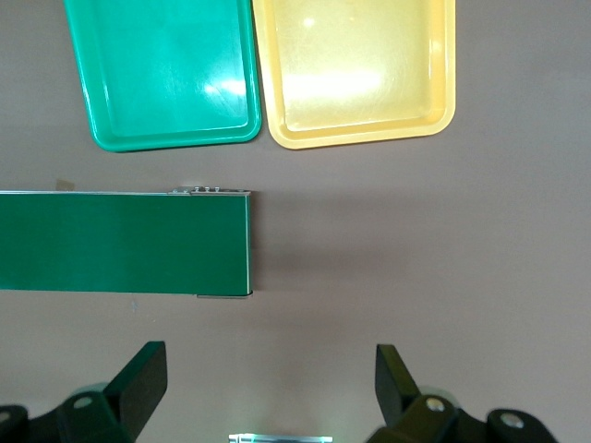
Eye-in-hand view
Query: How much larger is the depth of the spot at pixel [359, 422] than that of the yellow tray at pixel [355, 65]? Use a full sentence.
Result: The depth of the spot at pixel [359, 422] minus the depth of the yellow tray at pixel [355, 65] comes out to 15.0cm.
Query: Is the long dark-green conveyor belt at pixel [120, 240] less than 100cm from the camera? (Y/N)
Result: Y
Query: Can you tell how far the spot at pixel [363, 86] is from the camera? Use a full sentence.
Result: The spot at pixel [363, 86] has a depth from the camera of 51.9cm.
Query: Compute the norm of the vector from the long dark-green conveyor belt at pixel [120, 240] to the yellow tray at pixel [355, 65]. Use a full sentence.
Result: The Euclidean distance from the long dark-green conveyor belt at pixel [120, 240] to the yellow tray at pixel [355, 65] measures 42.4cm.
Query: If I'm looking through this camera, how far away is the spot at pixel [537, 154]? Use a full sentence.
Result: The spot at pixel [537, 154] appears at a camera distance of 53.4cm.
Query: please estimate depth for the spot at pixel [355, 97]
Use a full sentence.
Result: The spot at pixel [355, 97] lies at roughly 52.3cm from the camera.
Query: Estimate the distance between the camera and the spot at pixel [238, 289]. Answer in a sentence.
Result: The camera's distance to the spot at pixel [238, 289] comes out to 52.9cm.
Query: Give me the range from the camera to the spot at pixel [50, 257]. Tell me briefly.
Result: The spot at pixel [50, 257] sits 52.2cm from the camera.
